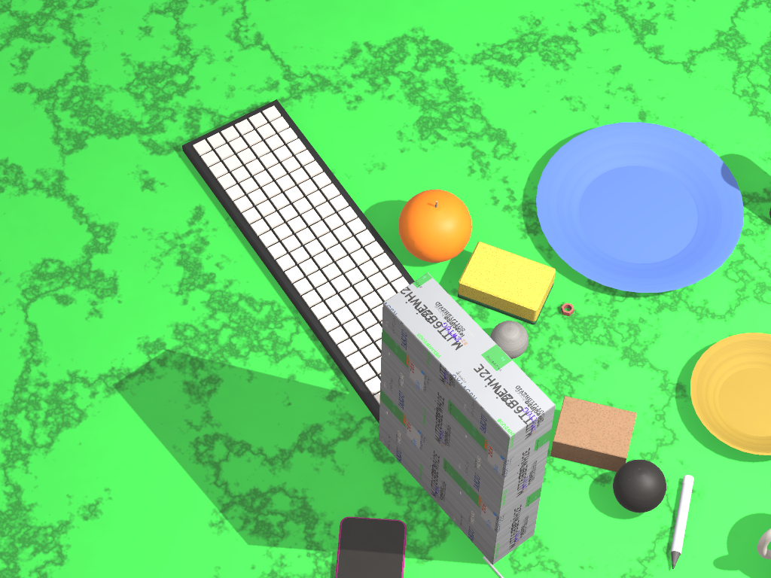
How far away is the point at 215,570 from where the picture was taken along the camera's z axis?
234.0 cm

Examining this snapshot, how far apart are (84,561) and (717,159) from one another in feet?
2.867

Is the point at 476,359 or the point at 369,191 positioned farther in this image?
the point at 369,191

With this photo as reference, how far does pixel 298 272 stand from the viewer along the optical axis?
2.522m

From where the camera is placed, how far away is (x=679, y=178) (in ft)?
8.583

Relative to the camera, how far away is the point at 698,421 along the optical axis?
2446mm

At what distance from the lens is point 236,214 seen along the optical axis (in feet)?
8.424

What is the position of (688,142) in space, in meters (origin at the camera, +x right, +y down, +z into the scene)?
(0.358, -0.173, 2.627)

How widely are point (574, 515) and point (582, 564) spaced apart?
2.24 inches

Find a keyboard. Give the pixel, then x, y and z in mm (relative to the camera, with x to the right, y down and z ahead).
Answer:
(306, 235), at (-91, -61, 2549)

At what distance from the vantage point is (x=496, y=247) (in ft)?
8.286

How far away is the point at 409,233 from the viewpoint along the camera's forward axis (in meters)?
2.505

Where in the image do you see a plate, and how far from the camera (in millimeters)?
(640, 207), 2594 millimeters

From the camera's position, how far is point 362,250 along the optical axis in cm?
253.9

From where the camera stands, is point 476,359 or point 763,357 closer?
point 476,359

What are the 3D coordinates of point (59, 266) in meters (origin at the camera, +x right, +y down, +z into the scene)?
(-0.373, -0.026, 2.542)

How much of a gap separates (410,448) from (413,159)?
1.385 feet

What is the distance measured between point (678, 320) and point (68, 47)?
0.813m

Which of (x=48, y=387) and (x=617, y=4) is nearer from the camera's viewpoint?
(x=48, y=387)
